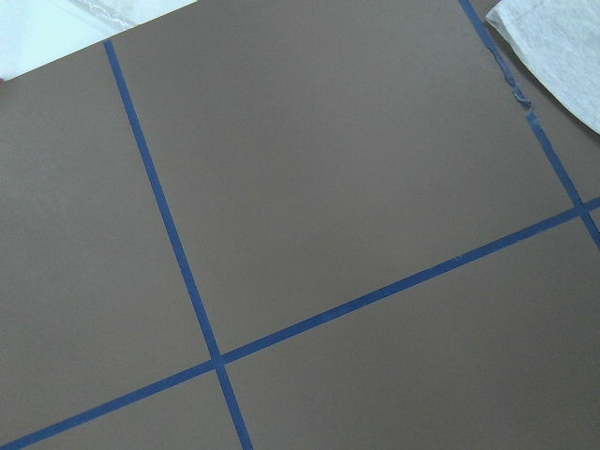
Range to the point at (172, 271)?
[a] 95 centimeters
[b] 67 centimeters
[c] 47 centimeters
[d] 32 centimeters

c

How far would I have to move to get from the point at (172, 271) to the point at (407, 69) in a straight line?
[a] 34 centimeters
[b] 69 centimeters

a

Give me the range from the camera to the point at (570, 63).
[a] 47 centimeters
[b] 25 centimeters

a

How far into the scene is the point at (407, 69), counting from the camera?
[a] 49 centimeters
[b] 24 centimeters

a

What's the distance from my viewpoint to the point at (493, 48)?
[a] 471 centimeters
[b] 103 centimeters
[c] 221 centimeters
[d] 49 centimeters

d

